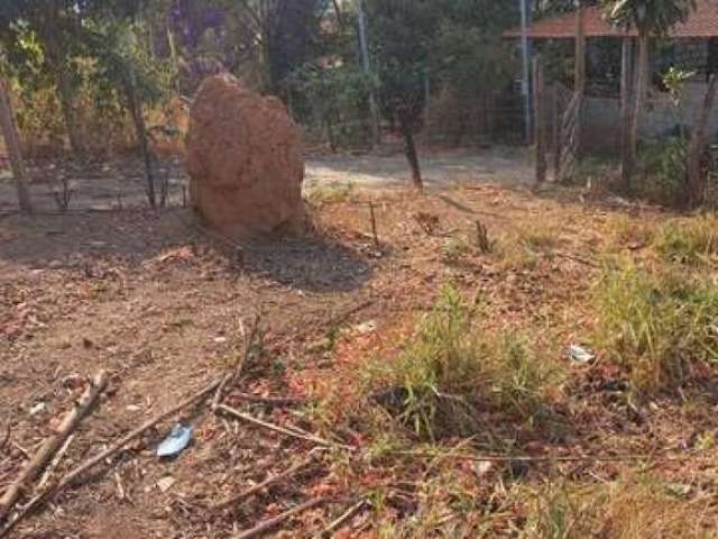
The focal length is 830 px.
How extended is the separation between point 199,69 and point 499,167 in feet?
30.7

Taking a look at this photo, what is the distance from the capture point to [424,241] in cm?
645

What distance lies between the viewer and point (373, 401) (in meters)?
3.61

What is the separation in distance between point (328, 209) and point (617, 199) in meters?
3.57

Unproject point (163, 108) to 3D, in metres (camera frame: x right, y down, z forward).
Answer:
(-3.16, -2.60, 13.35)

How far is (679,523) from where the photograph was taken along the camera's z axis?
287 cm

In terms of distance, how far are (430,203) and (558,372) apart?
432cm

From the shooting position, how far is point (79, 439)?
359 cm

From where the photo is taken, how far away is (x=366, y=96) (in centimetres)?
1535

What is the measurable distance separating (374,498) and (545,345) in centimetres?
158

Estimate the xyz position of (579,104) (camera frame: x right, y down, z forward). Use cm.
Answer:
(277, -207, 1040)

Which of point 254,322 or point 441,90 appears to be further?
point 441,90

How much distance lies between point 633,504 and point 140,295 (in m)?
3.39

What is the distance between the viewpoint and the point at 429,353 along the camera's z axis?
369 centimetres

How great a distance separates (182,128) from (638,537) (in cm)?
1151

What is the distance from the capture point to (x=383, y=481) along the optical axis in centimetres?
320

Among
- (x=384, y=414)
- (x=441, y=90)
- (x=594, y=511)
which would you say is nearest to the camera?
(x=594, y=511)

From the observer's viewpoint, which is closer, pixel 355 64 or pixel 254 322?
pixel 254 322

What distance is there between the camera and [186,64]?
19.7 meters

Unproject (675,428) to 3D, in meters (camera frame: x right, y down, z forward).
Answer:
(1.40, 0.70, 3.67)

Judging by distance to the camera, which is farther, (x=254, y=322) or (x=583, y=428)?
(x=254, y=322)

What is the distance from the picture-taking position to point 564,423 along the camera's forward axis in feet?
11.9

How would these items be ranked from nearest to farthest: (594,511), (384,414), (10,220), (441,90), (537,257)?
1. (594,511)
2. (384,414)
3. (537,257)
4. (10,220)
5. (441,90)
